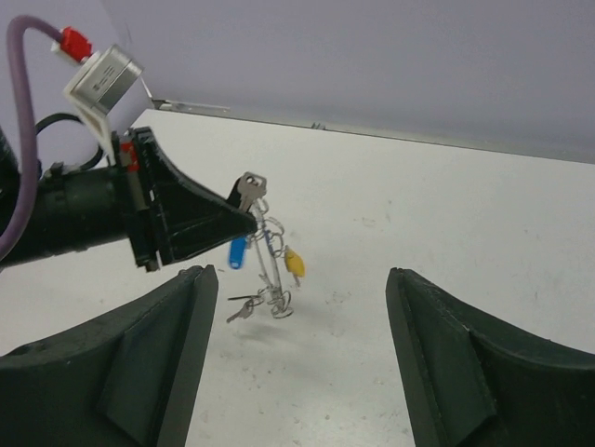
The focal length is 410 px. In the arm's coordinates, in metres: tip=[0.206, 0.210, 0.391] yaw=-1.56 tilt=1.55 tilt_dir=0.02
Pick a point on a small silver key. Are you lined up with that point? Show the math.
Small silver key: pixel (251, 186)
Where the gripper would land if lowered vertically: below the picture
Error right in the picture ≈ -0.062 m
Error up in the picture ≈ 0.160 m
Picture right, in the arm's axes = (cos(yaw), sin(yaw)) = (cos(-1.56), sin(-1.56)) = (0.011, -1.000)
Picture up, in the arm's axes = (-sin(yaw), cos(yaw)) = (1.000, 0.011)
Move = error right × picture right + error up × picture up = -0.062 × (0.011, -1.000) + 0.160 × (1.000, 0.011) = (0.159, 0.064) m
Target = tip + move = (0.206, 0.210) + (0.159, 0.064) = (0.365, 0.274) m
Distance to move = √(0.159² + 0.064²) = 0.171 m
Lined up (within 0.02 m)? 0.171 ≥ 0.02, so no
